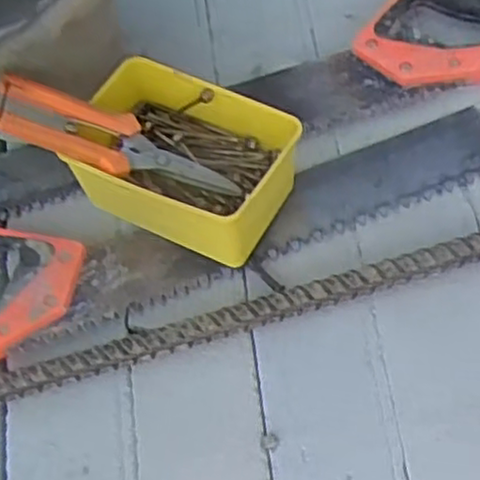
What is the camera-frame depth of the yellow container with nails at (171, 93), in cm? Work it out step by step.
Edges: (90, 102), (291, 192)
Actual span parallel to the image plane ≈ 17.9 cm
Span in pixels = √((291 − 90)² + (192 − 102)²) = 220 px
Focal length ≈ 710 px
Depth = focal length × actual span ÷ span in pixels = 710 × 17.9 ÷ 220 = 57.8 cm
